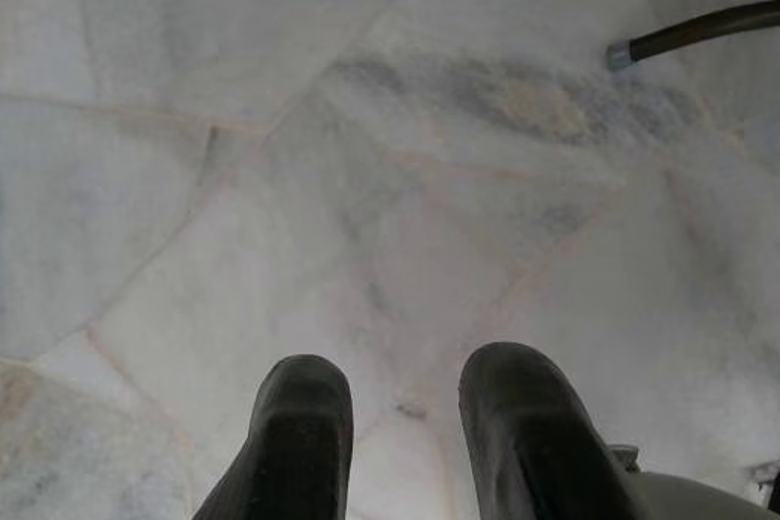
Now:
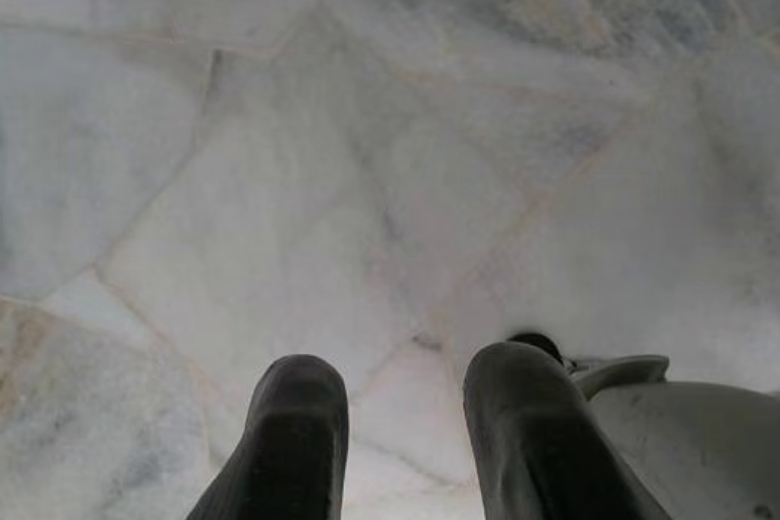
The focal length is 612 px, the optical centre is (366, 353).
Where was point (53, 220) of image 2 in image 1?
[46, 282]
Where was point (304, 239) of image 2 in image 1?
[292, 308]
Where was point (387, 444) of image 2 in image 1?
[371, 512]
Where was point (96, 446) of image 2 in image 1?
[77, 508]
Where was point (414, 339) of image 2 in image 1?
[399, 408]
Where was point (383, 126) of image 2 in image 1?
[371, 202]
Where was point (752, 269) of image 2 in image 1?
[724, 346]
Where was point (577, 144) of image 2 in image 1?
[556, 223]
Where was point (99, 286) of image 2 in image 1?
[89, 348]
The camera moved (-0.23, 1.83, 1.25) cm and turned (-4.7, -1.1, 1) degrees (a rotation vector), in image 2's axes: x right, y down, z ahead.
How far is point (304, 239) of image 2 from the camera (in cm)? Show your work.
In image 1: (292, 308)
Lens distortion: small
Without the rotation = (292, 308) rotated by (4.7, 1.1, -1) degrees = (302, 258)
Parallax in y = 258 - 239 = 19 px
Pixels from centre = 258 - 353 = -95 px
Depth = (focal length * move down - pixels from centre * move ahead) / parallax = (612 * 1.83 - (-95) * 1.25) / 19 = (1119.96 - (-118.75)) / 19 = 1238.71 / 19 = 65.2 cm
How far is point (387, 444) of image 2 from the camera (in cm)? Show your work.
In image 1: (371, 512)
Lens distortion: small
Without the rotation = (371, 512) rotated by (4.7, 1.1, -1) degrees = (385, 459)
Parallax in y = 459 - 444 = 15 px
Pixels from centre = 459 - 353 = 106 px
Depth = (focal length * move down - pixels from centre * move ahead) / parallax = (612 * 1.83 - 106 * 1.25) / 15 = (1119.96 - 132.5) / 15 = 987.46 / 15 = 65.8 cm
